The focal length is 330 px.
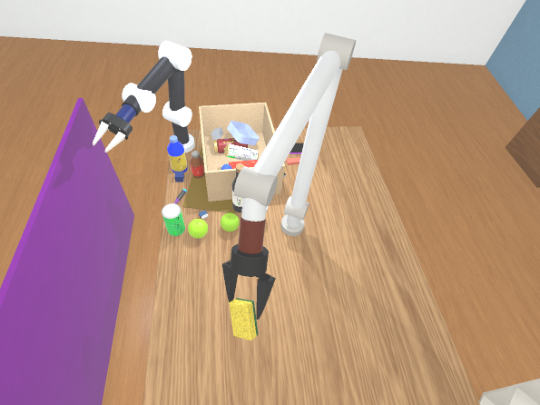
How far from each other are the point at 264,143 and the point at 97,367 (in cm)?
125.8

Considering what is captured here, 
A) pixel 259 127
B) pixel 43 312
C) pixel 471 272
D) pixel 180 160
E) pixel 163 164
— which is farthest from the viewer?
pixel 163 164

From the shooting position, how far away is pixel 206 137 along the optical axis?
1.547 metres

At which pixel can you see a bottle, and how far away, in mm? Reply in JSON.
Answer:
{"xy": [197, 165], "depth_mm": 1330}

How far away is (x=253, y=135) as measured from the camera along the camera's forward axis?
1.483m

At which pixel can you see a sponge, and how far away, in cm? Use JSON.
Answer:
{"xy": [243, 319], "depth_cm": 75.8}

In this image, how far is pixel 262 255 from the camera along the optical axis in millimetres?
711

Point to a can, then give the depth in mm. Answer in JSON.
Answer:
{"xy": [173, 219], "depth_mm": 1124}

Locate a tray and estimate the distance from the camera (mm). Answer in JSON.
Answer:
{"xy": [243, 131], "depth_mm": 1507}

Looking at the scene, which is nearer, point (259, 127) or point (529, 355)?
point (259, 127)

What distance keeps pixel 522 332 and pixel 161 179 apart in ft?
7.762

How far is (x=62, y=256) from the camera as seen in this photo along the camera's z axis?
3.823 ft

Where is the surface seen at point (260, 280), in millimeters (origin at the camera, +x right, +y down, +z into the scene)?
(-20, 170, 711)

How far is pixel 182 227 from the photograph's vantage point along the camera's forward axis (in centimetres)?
119.7

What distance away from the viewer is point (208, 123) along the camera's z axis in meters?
1.494

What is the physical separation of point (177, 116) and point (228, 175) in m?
0.350

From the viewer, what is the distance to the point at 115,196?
175.0 centimetres

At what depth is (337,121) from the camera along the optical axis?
282.4cm

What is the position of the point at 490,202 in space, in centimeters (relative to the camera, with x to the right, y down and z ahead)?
(158.4, 0.3, 236.9)

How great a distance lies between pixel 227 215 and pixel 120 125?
48.5cm

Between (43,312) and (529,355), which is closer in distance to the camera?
(43,312)
